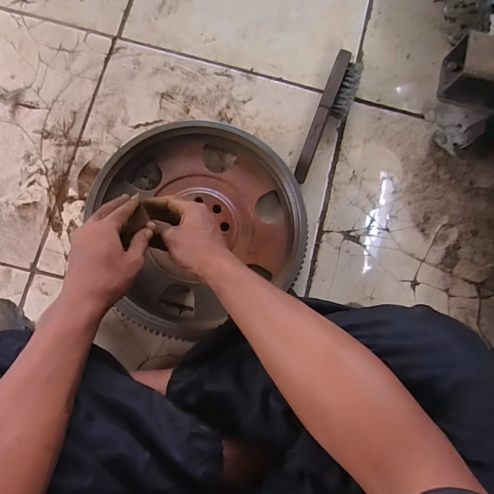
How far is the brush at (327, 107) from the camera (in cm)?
57.8
